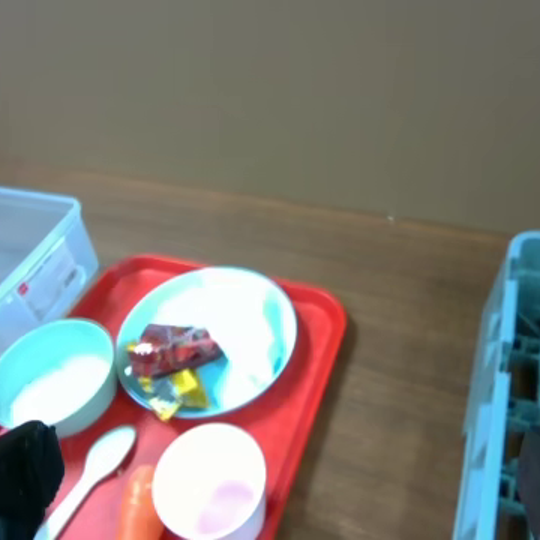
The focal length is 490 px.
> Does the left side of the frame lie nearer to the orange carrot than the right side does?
yes
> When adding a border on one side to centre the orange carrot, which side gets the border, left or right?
left
